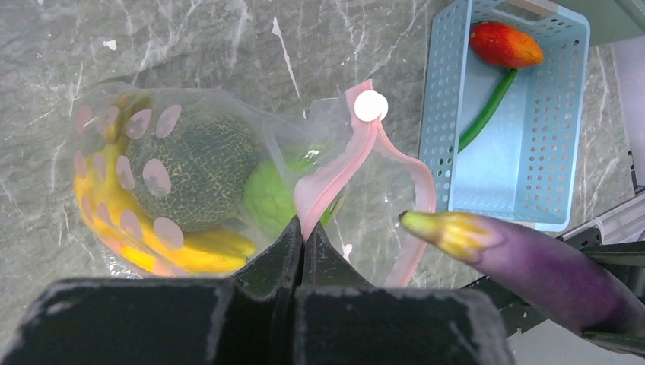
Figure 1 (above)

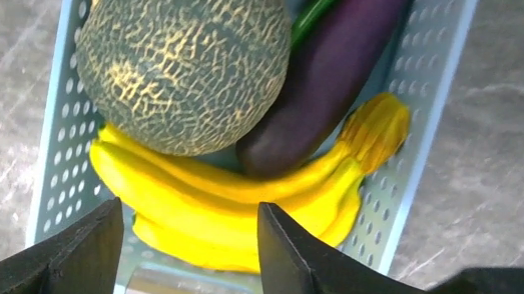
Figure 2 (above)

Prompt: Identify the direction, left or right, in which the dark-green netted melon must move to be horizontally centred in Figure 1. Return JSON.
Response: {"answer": "right"}

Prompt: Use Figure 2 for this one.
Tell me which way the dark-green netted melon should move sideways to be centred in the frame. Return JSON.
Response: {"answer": "right"}

